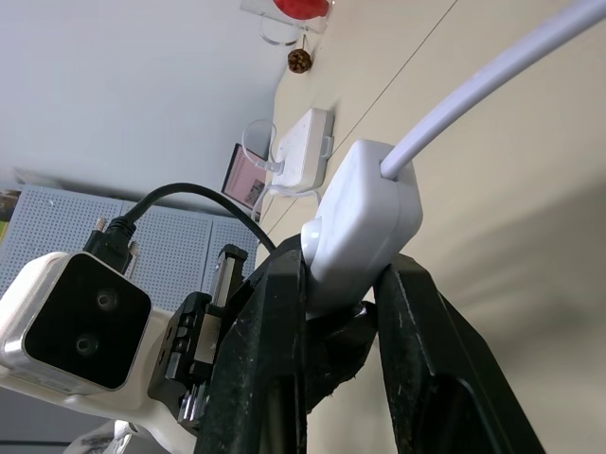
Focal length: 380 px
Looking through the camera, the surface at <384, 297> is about 7.7 centimeters away.
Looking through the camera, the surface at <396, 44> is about 30.6 centimeters away.
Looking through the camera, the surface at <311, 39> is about 59.6 centimeters away.
